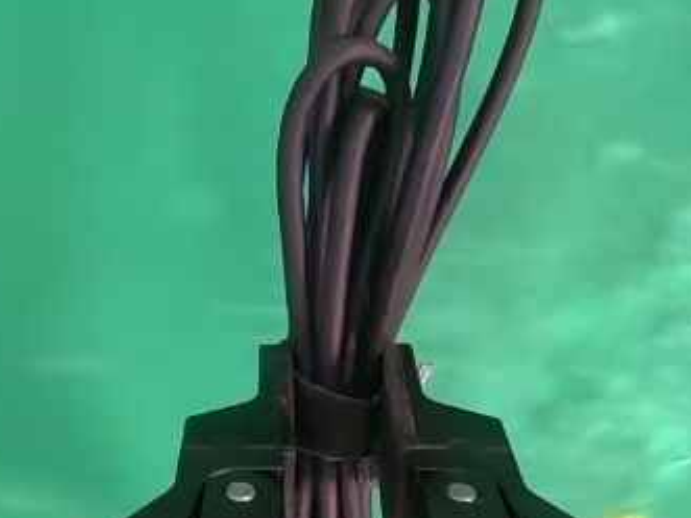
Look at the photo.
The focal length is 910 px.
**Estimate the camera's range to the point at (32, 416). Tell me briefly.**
Roughly 19.4 cm from the viewpoint.

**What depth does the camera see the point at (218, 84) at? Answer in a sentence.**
The camera is 18.4 cm from the point at (218, 84).

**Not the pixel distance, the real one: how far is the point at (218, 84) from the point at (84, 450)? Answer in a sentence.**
I'd say 8.4 cm.

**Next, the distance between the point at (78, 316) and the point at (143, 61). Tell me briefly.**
Just about 5.4 cm.

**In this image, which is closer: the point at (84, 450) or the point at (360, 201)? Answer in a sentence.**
The point at (360, 201) is closer to the camera.

